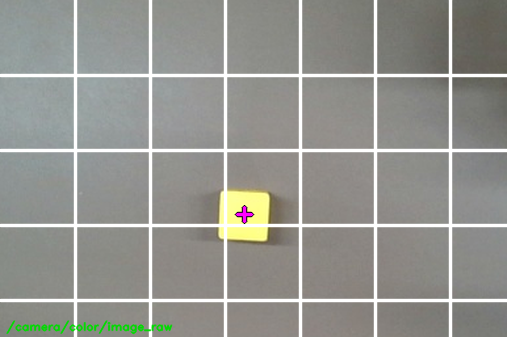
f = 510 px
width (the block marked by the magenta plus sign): 0.052 m
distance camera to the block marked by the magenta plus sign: 0.514 m
